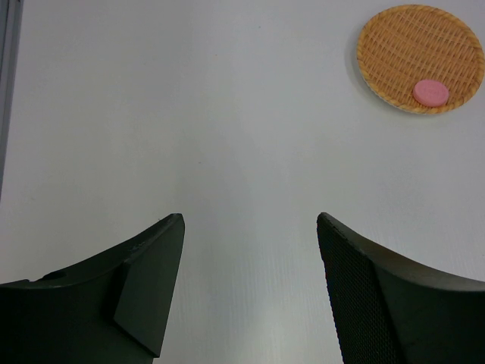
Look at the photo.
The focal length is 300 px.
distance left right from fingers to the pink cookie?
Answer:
24.5 centimetres to the right
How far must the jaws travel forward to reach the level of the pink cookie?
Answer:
26.9 centimetres
